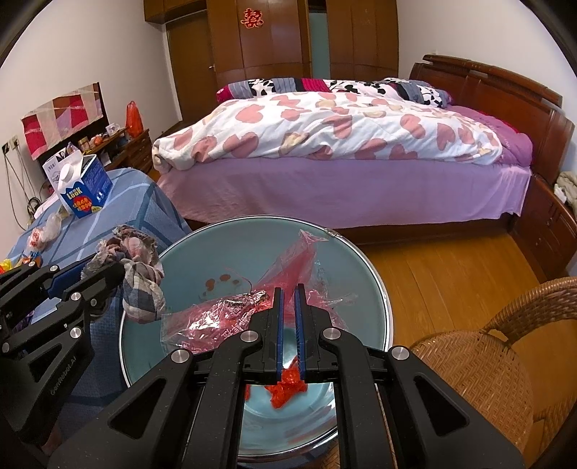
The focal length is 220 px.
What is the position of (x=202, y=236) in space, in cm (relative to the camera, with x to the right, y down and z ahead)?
(-8.7, 0.0, 22.3)

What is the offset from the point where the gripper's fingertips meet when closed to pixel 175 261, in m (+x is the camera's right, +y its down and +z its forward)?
(-0.116, -0.011, 0.082)

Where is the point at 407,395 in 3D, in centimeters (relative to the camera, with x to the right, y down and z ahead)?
(3.5, 4.5, 4.4)

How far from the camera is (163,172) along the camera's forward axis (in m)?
0.713

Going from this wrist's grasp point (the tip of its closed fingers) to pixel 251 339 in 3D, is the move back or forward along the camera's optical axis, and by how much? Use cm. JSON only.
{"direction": "back", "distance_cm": 5.4}

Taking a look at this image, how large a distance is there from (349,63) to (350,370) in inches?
140.54

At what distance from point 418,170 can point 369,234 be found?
350 mm

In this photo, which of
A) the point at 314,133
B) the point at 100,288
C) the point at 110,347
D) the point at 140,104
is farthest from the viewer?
the point at 140,104

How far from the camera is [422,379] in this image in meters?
0.049

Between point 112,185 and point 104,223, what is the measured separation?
143mm

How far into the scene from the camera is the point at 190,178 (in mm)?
714

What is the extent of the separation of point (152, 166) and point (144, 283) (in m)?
2.355

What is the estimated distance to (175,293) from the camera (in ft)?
0.719

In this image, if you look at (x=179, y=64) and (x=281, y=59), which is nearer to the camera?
(x=281, y=59)

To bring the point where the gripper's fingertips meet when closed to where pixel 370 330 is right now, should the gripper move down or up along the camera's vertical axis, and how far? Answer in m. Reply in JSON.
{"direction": "down", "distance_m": 0.035}

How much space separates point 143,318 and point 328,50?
3506mm

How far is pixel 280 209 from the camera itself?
79.7 cm

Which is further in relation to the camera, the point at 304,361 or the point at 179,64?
the point at 179,64

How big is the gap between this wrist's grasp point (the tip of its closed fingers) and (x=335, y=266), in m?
0.094

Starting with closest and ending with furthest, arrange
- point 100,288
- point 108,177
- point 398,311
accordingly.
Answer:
1. point 100,288
2. point 108,177
3. point 398,311

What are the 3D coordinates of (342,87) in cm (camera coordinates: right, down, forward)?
(39.6, -103.4, 125.6)

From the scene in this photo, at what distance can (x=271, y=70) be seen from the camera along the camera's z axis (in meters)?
2.448

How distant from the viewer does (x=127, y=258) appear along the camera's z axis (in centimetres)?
13.4

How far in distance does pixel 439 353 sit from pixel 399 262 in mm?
680

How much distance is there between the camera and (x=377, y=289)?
0.515 feet

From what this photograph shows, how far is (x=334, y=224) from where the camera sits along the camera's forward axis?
2.785 ft
